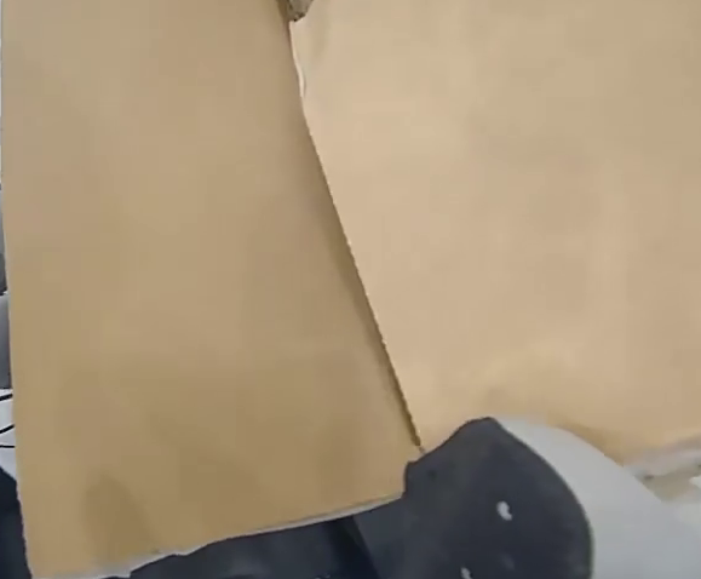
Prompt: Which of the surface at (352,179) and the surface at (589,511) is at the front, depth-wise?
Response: the surface at (589,511)

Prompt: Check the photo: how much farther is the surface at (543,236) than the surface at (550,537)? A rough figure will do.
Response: 2 in

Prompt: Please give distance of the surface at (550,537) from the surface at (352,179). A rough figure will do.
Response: 4 in

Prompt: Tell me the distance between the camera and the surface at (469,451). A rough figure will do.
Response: 4 in

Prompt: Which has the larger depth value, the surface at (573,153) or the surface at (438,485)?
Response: the surface at (573,153)

